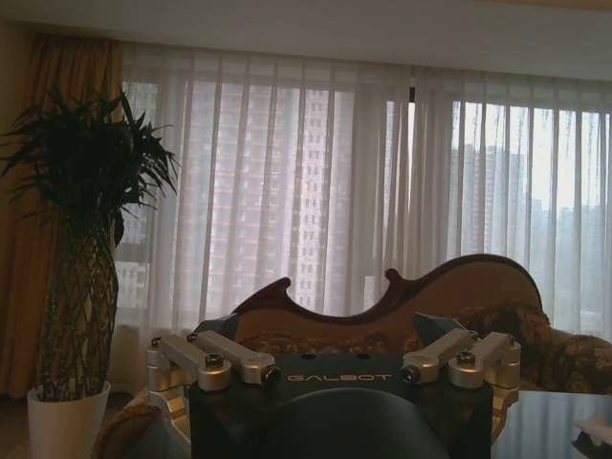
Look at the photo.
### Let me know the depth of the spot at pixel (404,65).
2.65 metres

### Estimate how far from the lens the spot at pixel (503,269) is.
1.96 metres

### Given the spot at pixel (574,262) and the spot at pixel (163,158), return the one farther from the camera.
the spot at pixel (574,262)

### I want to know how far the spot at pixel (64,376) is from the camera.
1.72 metres

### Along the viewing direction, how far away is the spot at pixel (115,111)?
2.36 metres

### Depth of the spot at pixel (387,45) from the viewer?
2.24 metres

